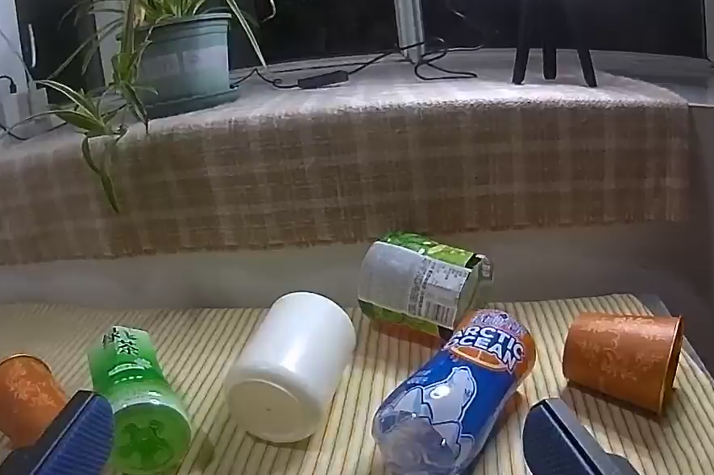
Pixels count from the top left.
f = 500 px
After turning the image a quarter turn clockwise, would the white cup at <280, 382> sit below or above the orange paper cup at <621, 357>? -> Above.
Splitting the image with a vertical line between the white cup at <280, 382> and the orange paper cup at <621, 357>, is the orange paper cup at <621, 357> in the right or left part? -> Right.
